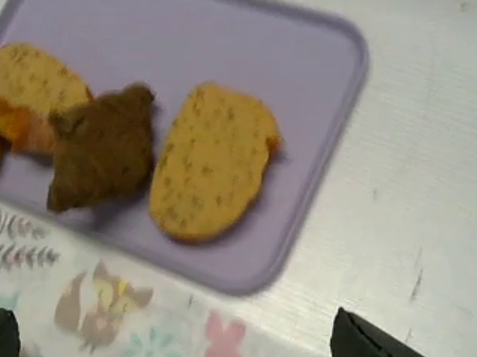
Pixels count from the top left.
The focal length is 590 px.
Suppose the planner mirrors the frame horizontally. Which side, right or left, holds the dark brown bun? -> right
If this image were split down the middle into two tiles, which tile would hold the part of the lavender rectangular tray at (319, 59), left or right? -> right
